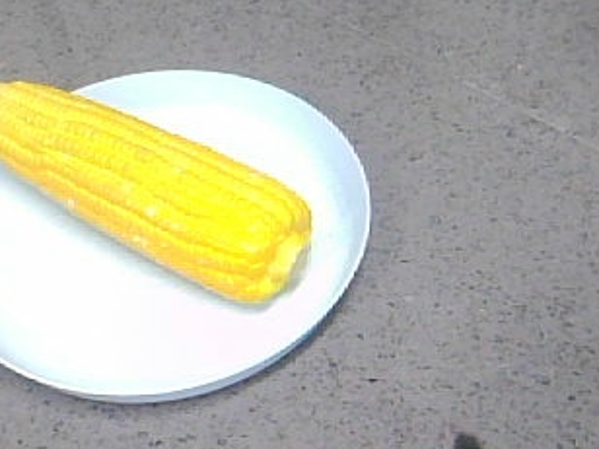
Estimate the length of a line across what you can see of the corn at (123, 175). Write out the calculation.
Actual size ~ 4.6 cm
Endpoints: (98, 226), (148, 126)
Size in pixels = sqrt((148 - 98)**2 + (226 - 126)**2) = 112 px
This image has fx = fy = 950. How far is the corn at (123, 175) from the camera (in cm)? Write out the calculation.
Depth = focal length * actual size / size in pixels = 950 * 4.6 / 112 = 39.0 cm
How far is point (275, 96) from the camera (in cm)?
44.2
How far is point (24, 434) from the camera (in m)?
0.36
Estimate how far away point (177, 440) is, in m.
0.36
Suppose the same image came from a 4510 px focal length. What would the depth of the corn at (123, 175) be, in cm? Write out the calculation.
Depth = focal length * actual size / size in pixels = 4510 * 4.6 / 112 = 185.2 cm
